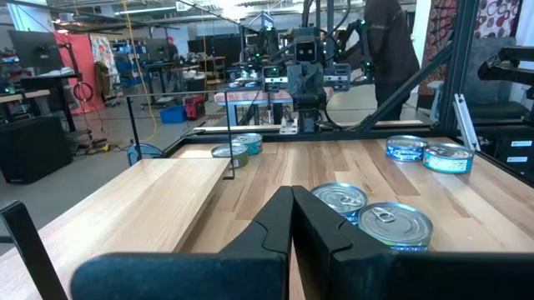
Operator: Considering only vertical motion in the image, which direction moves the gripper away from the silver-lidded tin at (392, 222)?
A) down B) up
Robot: B
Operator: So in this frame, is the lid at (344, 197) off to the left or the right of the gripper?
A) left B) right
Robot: B
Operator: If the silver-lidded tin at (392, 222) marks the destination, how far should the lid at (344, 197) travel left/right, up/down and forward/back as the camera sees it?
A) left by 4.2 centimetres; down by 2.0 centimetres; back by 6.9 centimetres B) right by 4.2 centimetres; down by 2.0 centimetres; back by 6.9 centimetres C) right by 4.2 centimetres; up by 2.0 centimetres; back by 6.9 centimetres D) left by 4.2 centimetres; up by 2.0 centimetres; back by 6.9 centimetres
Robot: B
